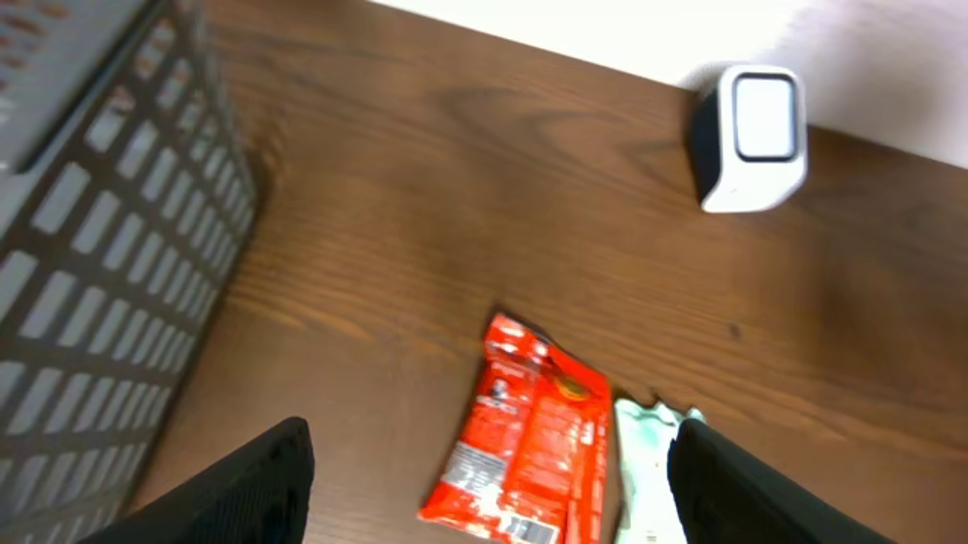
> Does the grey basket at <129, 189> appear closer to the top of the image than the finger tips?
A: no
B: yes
B
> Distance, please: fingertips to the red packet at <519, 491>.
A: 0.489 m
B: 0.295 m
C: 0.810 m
B
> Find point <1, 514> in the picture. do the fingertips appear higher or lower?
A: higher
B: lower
A
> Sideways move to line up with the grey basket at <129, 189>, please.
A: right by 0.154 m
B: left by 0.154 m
B
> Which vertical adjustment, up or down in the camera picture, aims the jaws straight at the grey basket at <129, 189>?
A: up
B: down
A
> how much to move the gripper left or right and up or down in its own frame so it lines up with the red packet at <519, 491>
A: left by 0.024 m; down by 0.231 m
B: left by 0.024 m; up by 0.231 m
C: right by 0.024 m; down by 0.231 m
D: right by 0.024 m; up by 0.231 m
C
